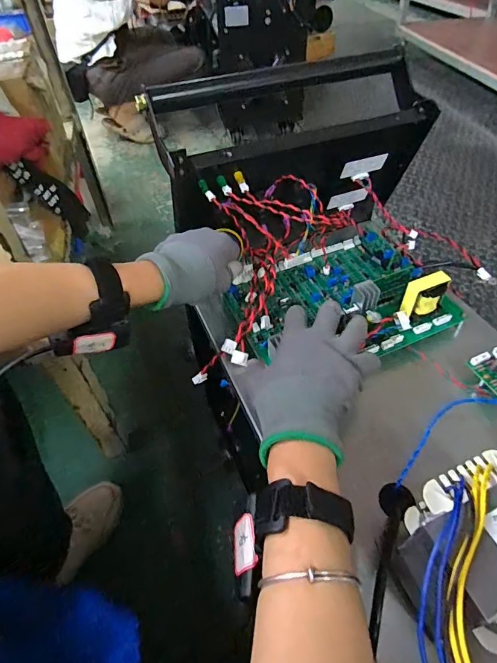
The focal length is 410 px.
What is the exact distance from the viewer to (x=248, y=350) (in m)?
0.452

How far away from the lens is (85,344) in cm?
38.6

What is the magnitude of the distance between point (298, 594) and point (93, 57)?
1.696 meters

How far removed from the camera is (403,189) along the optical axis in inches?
54.34

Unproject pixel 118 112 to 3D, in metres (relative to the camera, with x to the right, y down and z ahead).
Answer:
(-0.513, -0.867, 1.578)

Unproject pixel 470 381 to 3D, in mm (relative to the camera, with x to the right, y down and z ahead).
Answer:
(234, 52, 434)

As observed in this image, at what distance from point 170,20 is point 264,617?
2205mm

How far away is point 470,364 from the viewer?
1.400 feet

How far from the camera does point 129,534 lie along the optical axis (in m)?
0.770

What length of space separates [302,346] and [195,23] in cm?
199.5

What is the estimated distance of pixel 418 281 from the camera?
17.26 inches

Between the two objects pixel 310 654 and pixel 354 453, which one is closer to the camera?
pixel 310 654

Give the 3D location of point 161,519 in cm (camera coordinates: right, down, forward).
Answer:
(-15.6, 33.6, 77.8)

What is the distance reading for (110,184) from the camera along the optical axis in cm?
147.7

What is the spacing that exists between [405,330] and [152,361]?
565 mm

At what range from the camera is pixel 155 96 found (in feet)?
1.279

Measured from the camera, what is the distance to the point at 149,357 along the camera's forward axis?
0.873 metres

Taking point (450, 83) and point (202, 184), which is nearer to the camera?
point (202, 184)

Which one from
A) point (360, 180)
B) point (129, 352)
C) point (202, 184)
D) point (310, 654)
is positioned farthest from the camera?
point (129, 352)

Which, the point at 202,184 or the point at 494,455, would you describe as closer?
the point at 494,455

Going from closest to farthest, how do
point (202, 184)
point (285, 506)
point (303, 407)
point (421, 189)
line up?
point (285, 506)
point (303, 407)
point (202, 184)
point (421, 189)

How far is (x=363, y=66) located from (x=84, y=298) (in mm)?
399

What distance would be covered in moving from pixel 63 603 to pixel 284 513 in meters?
0.330
